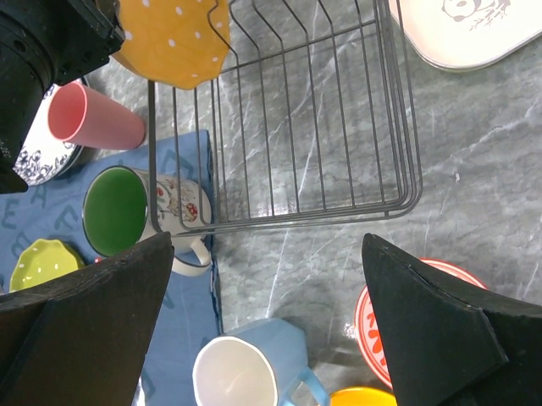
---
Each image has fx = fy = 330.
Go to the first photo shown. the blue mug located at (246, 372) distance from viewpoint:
31.7 centimetres.
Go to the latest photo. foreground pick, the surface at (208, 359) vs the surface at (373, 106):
The surface at (208, 359).
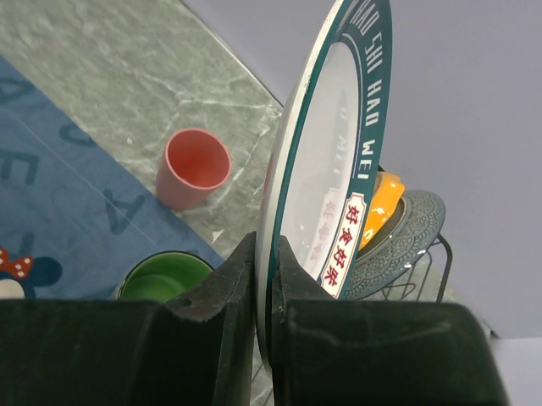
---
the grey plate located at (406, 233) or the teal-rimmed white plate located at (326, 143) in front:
The teal-rimmed white plate.
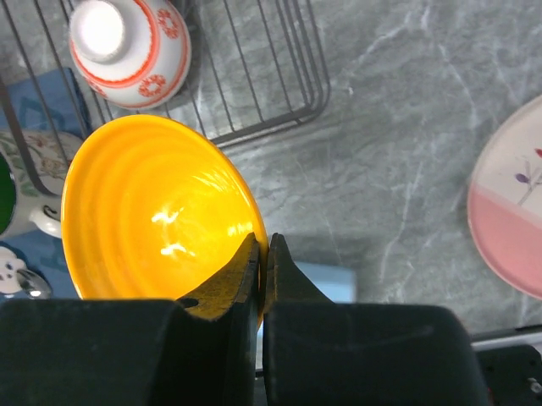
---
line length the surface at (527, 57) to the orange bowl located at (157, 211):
34.7 centimetres.
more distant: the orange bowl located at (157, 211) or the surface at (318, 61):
The surface at (318, 61).
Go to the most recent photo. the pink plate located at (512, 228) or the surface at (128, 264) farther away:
The pink plate located at (512, 228).
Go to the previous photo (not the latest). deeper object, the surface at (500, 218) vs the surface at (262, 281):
The surface at (500, 218).
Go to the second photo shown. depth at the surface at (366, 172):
25.1 centimetres.
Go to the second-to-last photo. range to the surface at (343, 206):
24.2 centimetres.
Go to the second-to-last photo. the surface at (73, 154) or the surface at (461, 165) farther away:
The surface at (461, 165).
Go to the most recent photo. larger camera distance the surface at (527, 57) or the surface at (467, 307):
The surface at (467, 307).
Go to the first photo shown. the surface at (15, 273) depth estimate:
56.6 centimetres.
